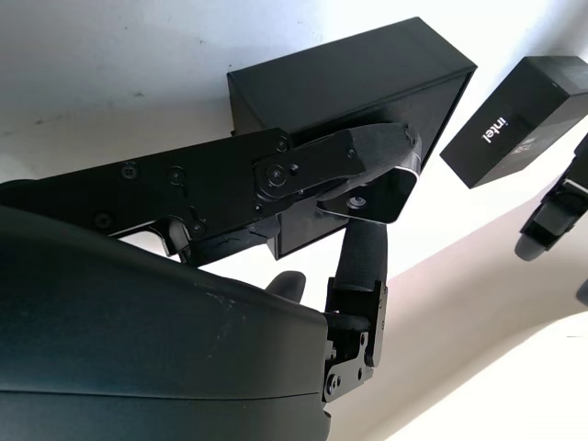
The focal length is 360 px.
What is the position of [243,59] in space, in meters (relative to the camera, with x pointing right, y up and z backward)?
(-0.020, 0.056, -0.123)

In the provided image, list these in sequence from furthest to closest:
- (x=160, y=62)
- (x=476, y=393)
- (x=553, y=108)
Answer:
(x=476, y=393)
(x=553, y=108)
(x=160, y=62)

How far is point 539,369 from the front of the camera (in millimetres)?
676

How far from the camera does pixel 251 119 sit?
12.1cm

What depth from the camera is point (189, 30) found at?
0.106 meters

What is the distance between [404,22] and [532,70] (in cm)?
13.1

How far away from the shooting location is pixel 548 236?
252 millimetres

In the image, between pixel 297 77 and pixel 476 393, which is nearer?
pixel 297 77

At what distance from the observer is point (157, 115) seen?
0.403 feet

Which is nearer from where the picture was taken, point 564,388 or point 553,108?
point 553,108

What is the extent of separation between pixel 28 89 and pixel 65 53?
1.4 cm

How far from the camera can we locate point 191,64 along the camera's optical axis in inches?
4.52

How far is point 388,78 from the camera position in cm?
12.8

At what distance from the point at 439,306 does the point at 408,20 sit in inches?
27.67

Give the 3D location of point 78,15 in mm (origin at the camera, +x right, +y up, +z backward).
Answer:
(-55, 51, -88)

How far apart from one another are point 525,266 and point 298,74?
84.7cm

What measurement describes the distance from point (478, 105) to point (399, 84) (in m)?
0.159

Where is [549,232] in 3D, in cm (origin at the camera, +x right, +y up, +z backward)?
(17.4, -0.8, -25.0)

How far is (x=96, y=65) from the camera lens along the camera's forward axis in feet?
0.326

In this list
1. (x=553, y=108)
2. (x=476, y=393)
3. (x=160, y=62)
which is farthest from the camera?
(x=476, y=393)

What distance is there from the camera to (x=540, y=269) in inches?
31.18

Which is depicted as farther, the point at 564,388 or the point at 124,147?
the point at 564,388
